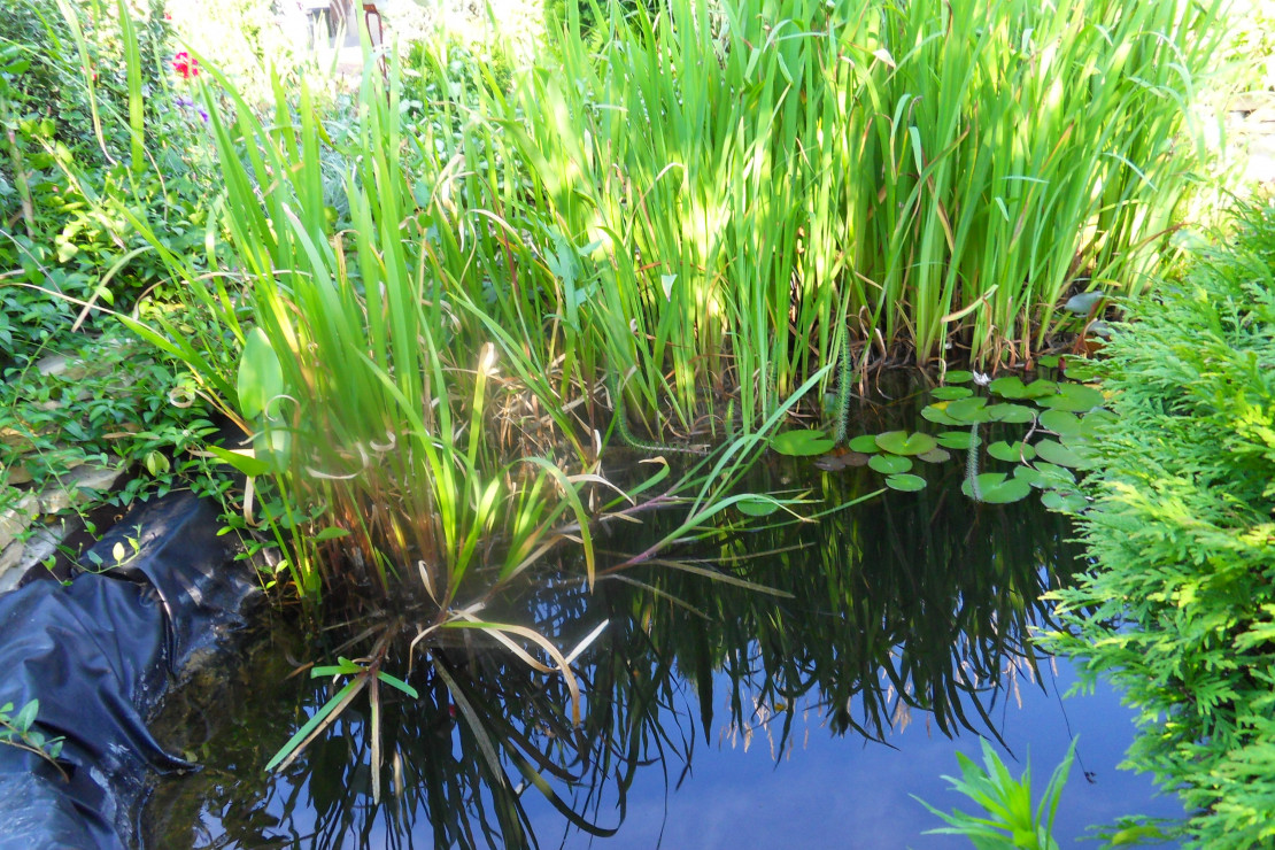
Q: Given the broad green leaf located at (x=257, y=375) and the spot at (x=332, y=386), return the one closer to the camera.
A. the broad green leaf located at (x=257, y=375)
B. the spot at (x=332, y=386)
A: A
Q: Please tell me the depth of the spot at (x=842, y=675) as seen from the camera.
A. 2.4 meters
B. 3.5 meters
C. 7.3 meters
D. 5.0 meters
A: A
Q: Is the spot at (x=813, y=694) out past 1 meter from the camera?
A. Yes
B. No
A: A
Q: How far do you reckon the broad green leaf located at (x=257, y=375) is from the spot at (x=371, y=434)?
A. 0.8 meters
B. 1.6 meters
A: A
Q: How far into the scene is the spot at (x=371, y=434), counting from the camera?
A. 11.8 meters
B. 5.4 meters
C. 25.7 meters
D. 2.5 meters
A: D
